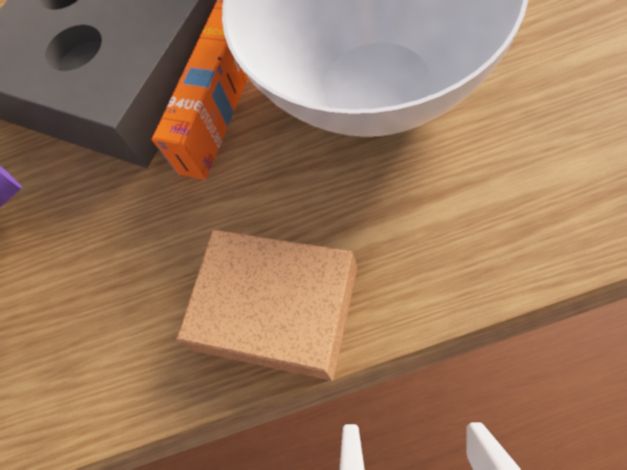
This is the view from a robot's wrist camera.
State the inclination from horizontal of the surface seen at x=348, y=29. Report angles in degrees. About 48 degrees.
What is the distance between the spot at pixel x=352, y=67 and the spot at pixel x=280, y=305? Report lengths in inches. About 4.9 in.
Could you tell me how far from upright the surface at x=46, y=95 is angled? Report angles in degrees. About 90 degrees.
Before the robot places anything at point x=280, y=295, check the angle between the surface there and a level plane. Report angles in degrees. About 0 degrees.
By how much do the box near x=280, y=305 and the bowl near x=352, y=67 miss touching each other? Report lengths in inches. About 1.7 in.
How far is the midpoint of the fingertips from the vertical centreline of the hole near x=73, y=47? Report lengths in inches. About 8.7 in.
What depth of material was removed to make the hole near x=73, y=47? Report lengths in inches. About 0.4 in.
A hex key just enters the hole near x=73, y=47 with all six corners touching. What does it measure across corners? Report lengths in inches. About 1.1 in.
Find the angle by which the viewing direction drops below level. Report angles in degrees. About 64 degrees.
